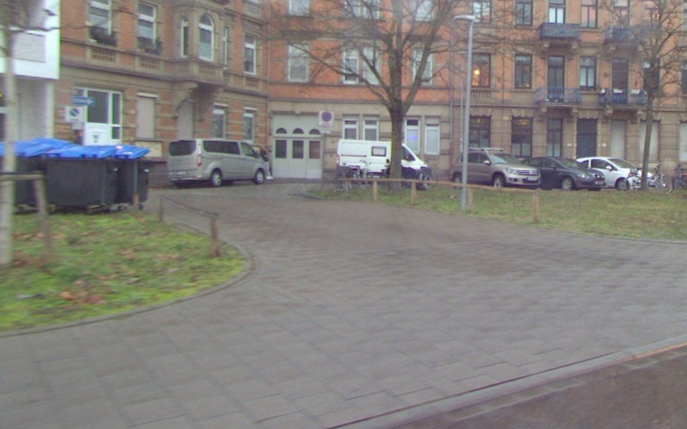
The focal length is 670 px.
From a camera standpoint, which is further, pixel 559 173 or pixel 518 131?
pixel 518 131

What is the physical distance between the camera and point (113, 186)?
15696 millimetres

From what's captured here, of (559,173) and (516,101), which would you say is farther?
(516,101)

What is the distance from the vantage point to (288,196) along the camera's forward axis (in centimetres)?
2251

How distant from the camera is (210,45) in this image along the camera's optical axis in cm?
3232

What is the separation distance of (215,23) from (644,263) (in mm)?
27340

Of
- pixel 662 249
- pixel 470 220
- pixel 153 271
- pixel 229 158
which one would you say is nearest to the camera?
pixel 153 271

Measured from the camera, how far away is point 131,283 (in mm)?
7556

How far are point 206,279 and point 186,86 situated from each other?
81.7 feet

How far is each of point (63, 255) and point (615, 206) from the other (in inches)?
546

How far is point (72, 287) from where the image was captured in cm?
709

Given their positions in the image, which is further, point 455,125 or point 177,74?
point 455,125

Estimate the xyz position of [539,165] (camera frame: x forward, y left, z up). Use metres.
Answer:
(24.44, -7.40, 1.74)

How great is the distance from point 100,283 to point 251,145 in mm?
23279

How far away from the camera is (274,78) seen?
37837mm

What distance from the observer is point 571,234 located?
37.7ft

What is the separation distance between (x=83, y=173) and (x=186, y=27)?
65.1ft

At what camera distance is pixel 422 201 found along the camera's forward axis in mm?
18285

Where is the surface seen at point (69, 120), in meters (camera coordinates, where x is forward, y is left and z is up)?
(25.69, 9.71, 3.29)

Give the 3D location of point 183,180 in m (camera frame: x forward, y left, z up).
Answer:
(28.24, 6.31, 1.38)

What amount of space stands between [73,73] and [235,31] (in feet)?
33.0

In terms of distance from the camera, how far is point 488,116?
37.6 metres

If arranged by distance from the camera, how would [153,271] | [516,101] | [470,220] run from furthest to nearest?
1. [516,101]
2. [470,220]
3. [153,271]
